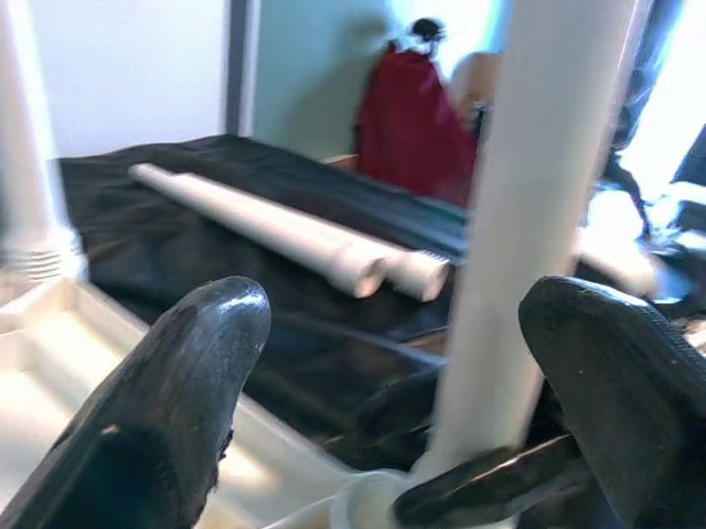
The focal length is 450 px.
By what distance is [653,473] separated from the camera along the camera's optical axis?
0.064 metres

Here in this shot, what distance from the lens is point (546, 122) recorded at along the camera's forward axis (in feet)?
0.422

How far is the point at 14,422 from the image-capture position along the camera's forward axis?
0.247m

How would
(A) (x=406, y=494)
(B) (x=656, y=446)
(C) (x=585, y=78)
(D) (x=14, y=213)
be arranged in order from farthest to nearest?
1. (D) (x=14, y=213)
2. (A) (x=406, y=494)
3. (C) (x=585, y=78)
4. (B) (x=656, y=446)

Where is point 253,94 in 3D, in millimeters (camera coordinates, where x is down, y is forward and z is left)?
(-389, 1001, 236)

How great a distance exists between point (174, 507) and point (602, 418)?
6.9 cm

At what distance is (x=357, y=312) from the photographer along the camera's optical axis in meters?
0.420

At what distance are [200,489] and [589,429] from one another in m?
0.067

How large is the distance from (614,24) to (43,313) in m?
0.358

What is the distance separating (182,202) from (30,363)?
0.322 meters

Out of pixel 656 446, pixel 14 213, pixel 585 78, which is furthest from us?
pixel 14 213

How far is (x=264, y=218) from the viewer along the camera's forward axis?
51.7cm

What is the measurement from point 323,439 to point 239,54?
88.5 centimetres

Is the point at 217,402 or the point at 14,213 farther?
the point at 14,213

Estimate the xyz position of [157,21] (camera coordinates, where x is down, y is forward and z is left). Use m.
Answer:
(-0.431, 0.774, 0.353)

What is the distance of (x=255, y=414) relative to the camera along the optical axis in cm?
26.2

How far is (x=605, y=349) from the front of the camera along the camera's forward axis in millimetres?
74

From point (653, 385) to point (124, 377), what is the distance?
0.075 m

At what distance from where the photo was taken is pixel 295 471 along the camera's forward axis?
243mm

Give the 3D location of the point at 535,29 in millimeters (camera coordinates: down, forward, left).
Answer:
(-66, 123, -50)

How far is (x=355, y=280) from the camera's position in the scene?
0.443 m

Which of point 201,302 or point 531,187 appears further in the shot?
point 531,187

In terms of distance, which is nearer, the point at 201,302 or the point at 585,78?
the point at 201,302
